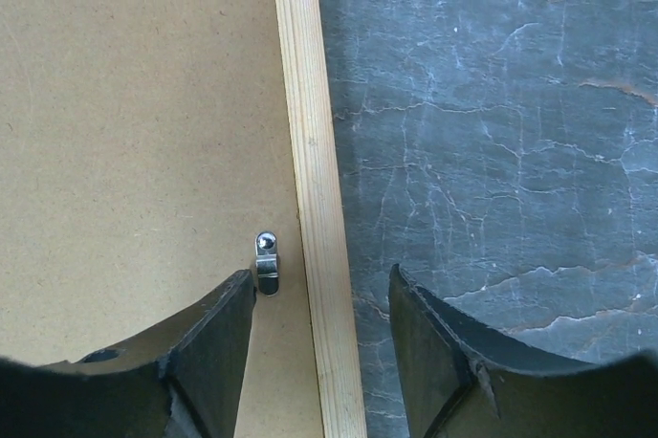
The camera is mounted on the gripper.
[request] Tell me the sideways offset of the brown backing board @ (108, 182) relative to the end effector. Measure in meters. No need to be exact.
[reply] I need to move sideways to line up with the brown backing board @ (108, 182), and the move is 0.08m to the left.
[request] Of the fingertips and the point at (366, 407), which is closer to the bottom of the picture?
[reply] The point at (366, 407) is nearer the bottom of the picture than the fingertips.
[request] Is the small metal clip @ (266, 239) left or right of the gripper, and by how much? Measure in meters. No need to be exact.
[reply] The side offset from the fingertips to the small metal clip @ (266, 239) works out to 0.02m to the left.
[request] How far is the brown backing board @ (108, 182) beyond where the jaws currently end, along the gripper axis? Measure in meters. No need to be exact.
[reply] Ignoring sideways offset, the brown backing board @ (108, 182) is ahead of the fingertips along the approach axis by 0.03m.
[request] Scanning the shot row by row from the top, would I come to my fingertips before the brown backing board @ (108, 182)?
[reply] No.
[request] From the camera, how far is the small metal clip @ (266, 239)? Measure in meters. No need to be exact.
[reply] The estimated depth of the small metal clip @ (266, 239) from the camera is 0.16m.
